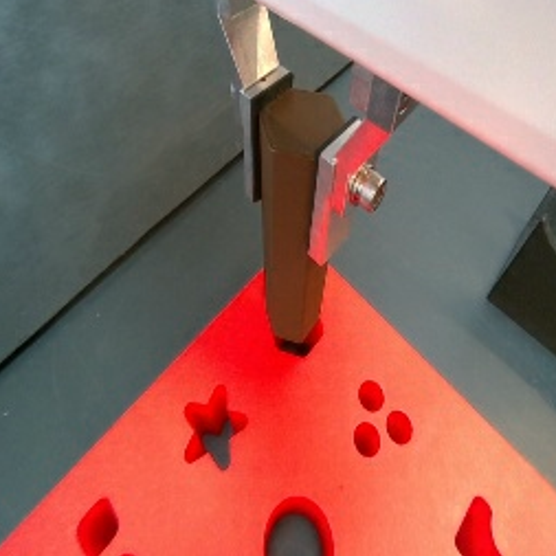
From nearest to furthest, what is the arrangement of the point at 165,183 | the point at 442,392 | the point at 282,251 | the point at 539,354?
the point at 282,251 < the point at 442,392 < the point at 539,354 < the point at 165,183

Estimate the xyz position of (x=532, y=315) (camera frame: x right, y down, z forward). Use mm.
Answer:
(198, 22, 268)

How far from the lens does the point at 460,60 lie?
0.063 metres

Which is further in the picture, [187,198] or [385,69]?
[187,198]

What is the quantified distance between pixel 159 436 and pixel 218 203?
7.54 inches

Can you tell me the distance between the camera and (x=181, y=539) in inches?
6.84

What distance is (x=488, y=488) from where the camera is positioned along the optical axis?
18.4 cm

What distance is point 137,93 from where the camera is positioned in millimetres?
303

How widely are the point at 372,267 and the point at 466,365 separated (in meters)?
0.095

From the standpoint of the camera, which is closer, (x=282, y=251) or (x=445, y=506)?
(x=282, y=251)

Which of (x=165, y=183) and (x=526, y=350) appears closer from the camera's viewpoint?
(x=526, y=350)

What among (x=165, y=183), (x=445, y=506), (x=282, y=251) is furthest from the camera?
(x=165, y=183)

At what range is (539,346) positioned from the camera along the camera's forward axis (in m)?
0.274

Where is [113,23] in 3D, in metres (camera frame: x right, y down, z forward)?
(-0.140, -0.162, 0.287)

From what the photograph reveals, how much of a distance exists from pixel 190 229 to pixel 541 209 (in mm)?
318

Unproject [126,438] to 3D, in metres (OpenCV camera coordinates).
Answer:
(-0.087, 0.069, 0.196)

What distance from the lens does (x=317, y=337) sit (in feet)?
0.784

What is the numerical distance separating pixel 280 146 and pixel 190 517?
0.149 m

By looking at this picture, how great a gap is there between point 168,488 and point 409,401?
0.143 meters

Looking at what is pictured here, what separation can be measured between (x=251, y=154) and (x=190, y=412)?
0.426 feet

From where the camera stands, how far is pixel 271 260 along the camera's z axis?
15.5cm

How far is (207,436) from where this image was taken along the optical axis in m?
0.234

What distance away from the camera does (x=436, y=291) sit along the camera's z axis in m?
0.296
